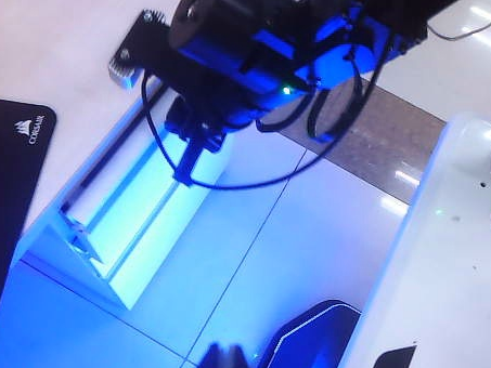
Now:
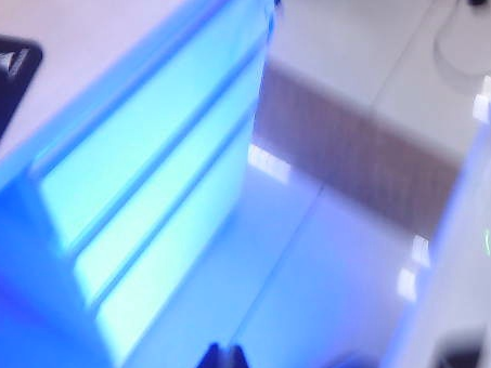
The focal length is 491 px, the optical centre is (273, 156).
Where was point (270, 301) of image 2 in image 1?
[259, 254]
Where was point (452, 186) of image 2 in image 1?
[428, 143]
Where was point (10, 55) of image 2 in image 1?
[28, 123]
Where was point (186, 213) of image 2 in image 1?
[182, 191]
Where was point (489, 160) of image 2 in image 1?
[432, 200]
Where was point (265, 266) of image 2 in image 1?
[254, 223]
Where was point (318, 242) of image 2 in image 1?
[302, 200]
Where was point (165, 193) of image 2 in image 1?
[162, 185]
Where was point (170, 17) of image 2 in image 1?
hidden
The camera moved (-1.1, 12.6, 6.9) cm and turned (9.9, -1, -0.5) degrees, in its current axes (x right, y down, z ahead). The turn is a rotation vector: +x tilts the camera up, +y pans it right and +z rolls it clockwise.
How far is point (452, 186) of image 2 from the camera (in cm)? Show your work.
Same point in image 1: (428, 143)
Lens distortion: small
Corrected for the turn = (428, 143) rotated by (-9.9, 1, 0.5) degrees = (439, 230)
Shift in y = 230 - 186 = 44 px
Pixels from centre = 230 - 156 = 74 px
Depth = (focal length * move down - pixels from centre * move ahead) / shift = (491 * 12.6 - 74 * 6.9) / 44 = (6186.6 - 510.6) / 44 = 5676 / 44 = 129.0 cm
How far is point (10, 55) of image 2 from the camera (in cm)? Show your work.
Same point in image 1: (28, 123)
Lens distortion: small
Corrected for the turn = (28, 123) rotated by (-9.9, 1, 0.5) degrees = (38, 206)
Shift in y = 206 - 55 = 151 px
Pixels from centre = 206 - 156 = 50 px
Depth = (focal length * move down - pixels from centre * move ahead) / shift = (491 * 12.6 - 50 * 6.9) / 151 = (6186.6 - 345) / 151 = 5841.6 / 151 = 38.7 cm
